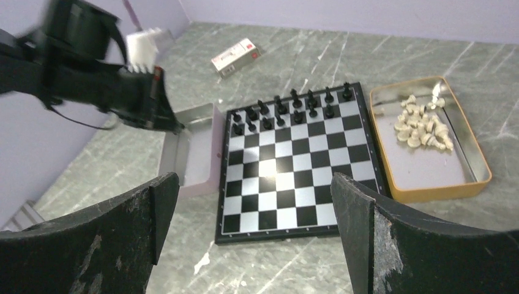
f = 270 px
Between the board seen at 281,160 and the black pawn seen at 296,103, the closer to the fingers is the board.
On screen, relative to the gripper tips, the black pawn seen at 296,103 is higher.
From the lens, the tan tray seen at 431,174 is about 398mm away.
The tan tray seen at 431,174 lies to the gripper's right.
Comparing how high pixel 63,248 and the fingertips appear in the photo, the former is lower.
